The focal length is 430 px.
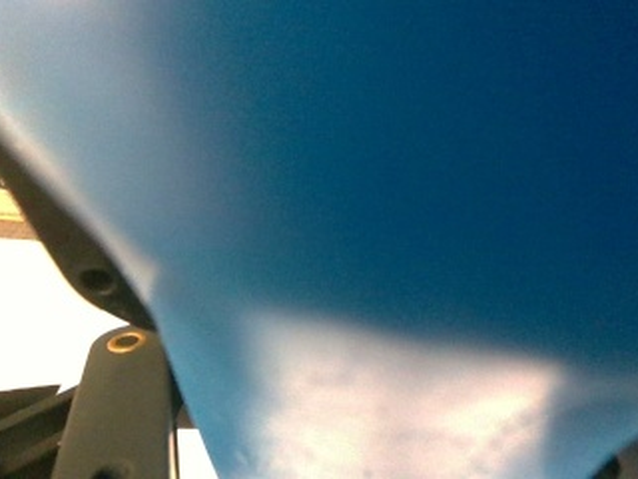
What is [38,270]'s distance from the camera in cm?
124.2

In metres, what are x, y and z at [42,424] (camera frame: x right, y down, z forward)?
(-0.045, 0.030, 0.070)

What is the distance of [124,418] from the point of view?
0.210ft

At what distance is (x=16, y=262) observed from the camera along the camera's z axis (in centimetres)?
125.8

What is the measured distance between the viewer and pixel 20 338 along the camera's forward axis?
109.1 centimetres

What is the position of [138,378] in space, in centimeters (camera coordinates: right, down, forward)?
(-3.0, 2.3, 7.1)

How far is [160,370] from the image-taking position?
0.073 metres

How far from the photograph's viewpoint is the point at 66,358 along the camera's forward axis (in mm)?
1063

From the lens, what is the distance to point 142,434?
0.202 feet

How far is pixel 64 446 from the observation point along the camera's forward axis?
0.059m

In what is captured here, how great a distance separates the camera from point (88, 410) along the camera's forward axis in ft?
0.212
